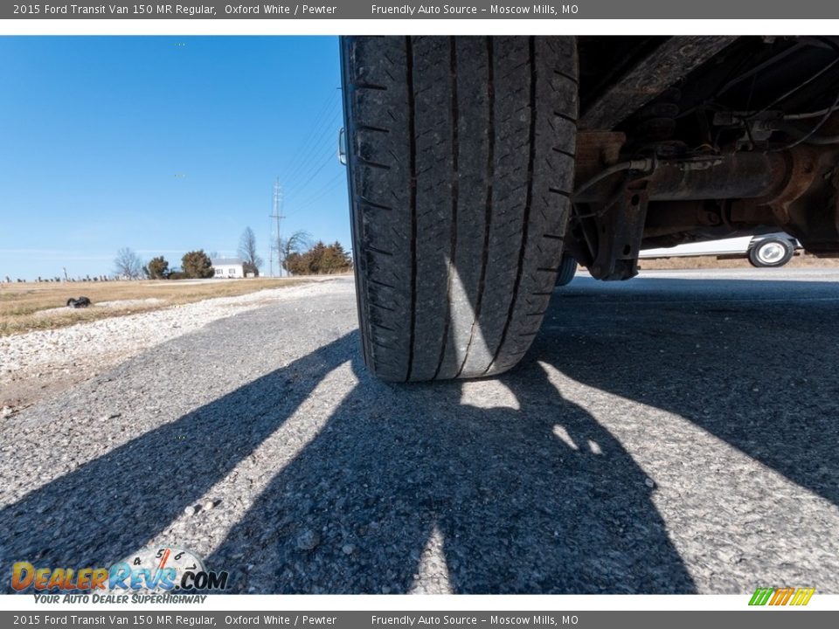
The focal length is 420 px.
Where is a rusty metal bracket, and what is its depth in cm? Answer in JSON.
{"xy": [620, 232], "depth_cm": 66.2}
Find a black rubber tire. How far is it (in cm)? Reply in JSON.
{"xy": [456, 196], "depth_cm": 42.0}
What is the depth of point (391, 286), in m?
0.455
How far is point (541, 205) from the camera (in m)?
0.434
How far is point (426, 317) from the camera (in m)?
0.484
